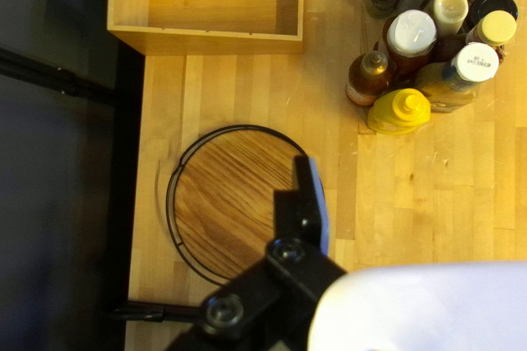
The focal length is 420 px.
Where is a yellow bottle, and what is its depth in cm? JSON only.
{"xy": [399, 110], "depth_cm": 51.7}
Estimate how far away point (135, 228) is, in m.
0.70
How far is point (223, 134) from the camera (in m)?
0.66
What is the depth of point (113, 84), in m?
0.93
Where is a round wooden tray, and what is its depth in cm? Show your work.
Location: (235, 167)
Edges: (194, 270), (256, 125)
Apparent size = √((256 − 194)² + (270 − 125)²) = 158 px
Actual size ≈ 24.2 cm
Distance from the camera = focal length × actual size ÷ apparent size = 420 × 24.2 ÷ 158 = 64.3 cm
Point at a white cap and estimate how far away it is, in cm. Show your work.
Location: (413, 27)
Edges: (395, 50), (429, 16)
Apparent size = √((429 − 395)² + (50 − 16)²) = 48 px
Actual size ≈ 5.8 cm
Distance from the camera = focal length × actual size ÷ apparent size = 420 × 5.8 ÷ 48 = 50.8 cm
